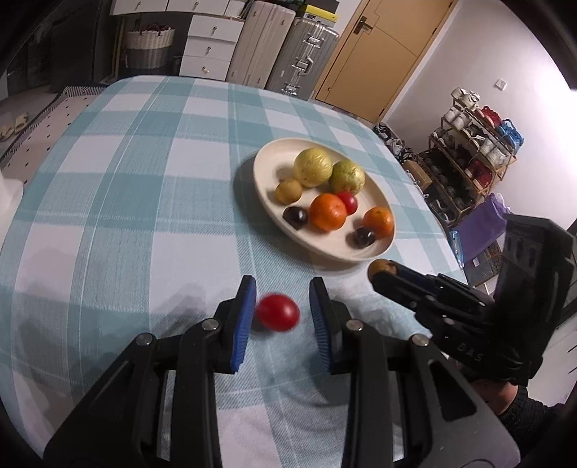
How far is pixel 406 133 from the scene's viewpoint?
226.6cm

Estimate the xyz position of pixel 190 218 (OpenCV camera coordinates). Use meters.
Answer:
(-0.100, -0.008, 0.227)

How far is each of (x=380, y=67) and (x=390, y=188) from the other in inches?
96.81

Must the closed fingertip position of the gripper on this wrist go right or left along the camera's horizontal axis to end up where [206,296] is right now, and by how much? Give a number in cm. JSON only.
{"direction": "left", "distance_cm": 6.9}

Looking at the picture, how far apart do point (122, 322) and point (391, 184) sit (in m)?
0.537

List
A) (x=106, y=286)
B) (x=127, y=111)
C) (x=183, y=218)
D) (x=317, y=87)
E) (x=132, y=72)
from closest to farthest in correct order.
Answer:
(x=106, y=286) < (x=183, y=218) < (x=127, y=111) < (x=132, y=72) < (x=317, y=87)

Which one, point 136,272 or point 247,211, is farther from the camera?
point 247,211

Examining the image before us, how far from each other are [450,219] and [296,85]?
5.749 feet

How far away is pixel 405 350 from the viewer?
0.207ft

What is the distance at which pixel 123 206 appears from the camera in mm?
199

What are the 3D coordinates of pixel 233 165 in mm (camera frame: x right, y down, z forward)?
(-70, -85, 302)

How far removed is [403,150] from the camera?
79.58 inches

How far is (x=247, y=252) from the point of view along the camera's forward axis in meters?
0.231

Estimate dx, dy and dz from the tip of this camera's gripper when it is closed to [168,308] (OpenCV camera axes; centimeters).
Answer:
(-9.9, 3.7, 3.5)

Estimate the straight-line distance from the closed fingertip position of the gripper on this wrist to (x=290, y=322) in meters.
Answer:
0.050

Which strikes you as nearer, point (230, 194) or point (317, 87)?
point (230, 194)

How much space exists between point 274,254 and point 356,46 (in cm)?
257.2

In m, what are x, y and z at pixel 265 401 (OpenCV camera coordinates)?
(-0.014, 0.151, 0.146)

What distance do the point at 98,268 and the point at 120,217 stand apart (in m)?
0.062

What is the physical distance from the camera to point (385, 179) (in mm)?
467

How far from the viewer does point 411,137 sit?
7.201ft

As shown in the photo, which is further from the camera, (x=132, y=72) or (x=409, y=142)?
(x=409, y=142)

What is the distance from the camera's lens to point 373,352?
0.060 meters

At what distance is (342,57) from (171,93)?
2288 millimetres

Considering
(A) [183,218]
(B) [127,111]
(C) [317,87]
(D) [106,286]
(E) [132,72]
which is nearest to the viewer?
(D) [106,286]

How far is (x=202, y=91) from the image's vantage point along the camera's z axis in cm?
41.9

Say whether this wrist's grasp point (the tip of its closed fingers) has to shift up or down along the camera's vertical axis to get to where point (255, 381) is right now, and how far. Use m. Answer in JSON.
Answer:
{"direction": "down", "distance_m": 0.099}
